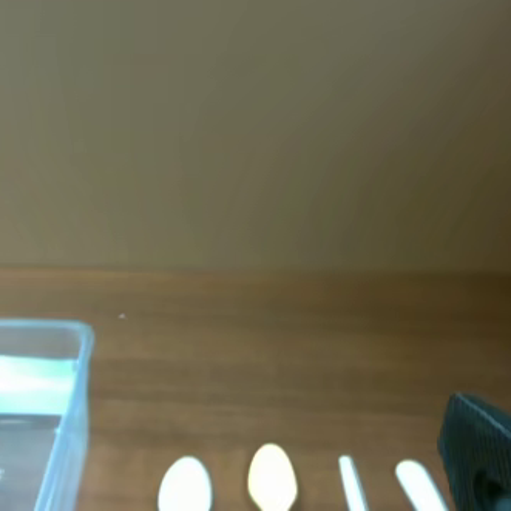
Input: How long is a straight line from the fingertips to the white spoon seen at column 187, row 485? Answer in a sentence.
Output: Measured at the fingertips, my distance to the white spoon seen at column 187, row 485 is 306 mm.
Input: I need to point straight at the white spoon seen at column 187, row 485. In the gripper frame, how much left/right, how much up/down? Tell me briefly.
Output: The gripper should go 9 mm left and 247 mm down.
